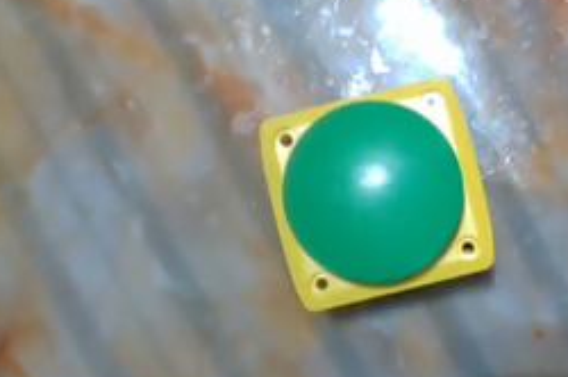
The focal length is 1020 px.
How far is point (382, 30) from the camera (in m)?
0.42
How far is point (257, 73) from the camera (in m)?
0.43
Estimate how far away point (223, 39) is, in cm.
42.6
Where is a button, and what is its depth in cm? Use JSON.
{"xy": [373, 173], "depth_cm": 33.4}
